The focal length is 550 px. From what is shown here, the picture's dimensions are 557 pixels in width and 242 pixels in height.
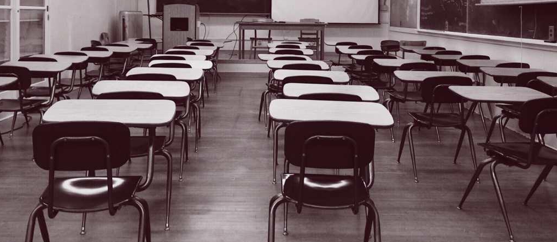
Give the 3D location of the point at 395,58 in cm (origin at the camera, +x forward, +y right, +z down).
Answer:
(611, 130, -69)

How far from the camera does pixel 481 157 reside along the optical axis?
466 centimetres

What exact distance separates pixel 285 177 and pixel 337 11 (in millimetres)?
10326

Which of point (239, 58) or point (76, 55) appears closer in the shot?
point (76, 55)

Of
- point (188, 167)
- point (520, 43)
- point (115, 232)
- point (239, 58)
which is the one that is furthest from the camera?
point (239, 58)

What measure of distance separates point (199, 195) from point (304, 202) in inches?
54.6

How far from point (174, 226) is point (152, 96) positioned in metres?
0.75

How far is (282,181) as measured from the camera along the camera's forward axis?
2.48m

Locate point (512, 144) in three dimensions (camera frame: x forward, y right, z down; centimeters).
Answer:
(324, 137, 14)

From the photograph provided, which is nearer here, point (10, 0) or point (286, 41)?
point (10, 0)

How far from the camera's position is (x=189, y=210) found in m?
3.17

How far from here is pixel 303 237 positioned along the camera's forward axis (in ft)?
9.23

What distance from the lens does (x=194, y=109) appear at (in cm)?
481

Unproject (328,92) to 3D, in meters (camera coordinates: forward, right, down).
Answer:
(3.41, 0.31, -0.18)

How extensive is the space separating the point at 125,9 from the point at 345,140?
1094 centimetres

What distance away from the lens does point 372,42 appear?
12.7 metres

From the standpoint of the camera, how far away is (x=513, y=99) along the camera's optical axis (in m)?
3.28

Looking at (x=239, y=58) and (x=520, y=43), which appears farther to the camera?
(x=239, y=58)

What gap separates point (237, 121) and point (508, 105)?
106 inches

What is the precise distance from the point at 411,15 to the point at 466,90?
23.6ft

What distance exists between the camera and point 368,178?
8.20 ft

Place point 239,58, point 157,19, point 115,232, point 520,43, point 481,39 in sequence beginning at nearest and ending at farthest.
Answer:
point 115,232 < point 520,43 < point 481,39 < point 239,58 < point 157,19

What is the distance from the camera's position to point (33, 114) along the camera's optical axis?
240 inches
